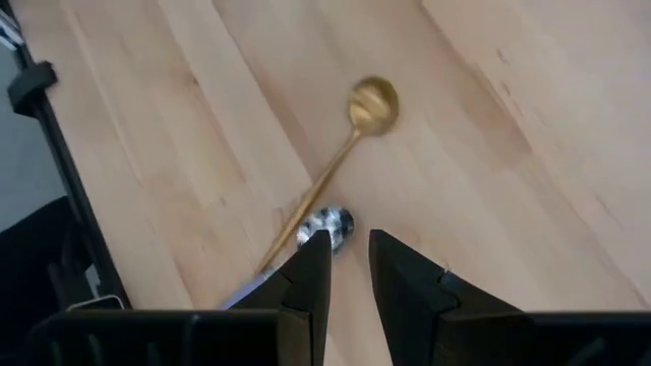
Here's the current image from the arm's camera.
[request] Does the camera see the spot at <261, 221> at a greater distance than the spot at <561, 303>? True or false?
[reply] true
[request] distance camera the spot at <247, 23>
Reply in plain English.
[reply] Maybe 27.9 cm.
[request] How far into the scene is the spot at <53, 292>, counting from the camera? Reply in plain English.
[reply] The camera is 28.3 cm from the spot at <53, 292>.
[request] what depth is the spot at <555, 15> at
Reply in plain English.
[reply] The spot at <555, 15> sits about 22.0 cm away.
